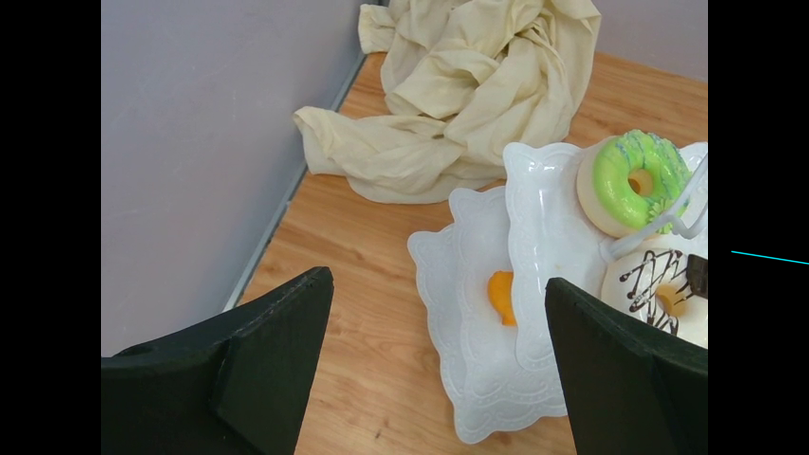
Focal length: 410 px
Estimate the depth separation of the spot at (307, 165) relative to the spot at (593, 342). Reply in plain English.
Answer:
My estimate is 48.9cm.
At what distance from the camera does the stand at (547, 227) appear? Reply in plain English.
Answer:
25.6cm or so.
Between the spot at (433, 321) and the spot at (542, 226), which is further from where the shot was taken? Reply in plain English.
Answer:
The spot at (433, 321) lies farther out.
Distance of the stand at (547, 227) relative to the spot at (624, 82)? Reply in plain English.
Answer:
Close to 48.5cm.
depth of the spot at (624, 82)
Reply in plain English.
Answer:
60.6cm, roughly.
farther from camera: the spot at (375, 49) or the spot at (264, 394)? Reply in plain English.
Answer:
The spot at (375, 49) is further.
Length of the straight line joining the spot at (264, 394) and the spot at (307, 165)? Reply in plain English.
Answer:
It comes to 51.5cm.
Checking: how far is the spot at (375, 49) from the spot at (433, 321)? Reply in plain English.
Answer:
Best guess: 42.7cm.
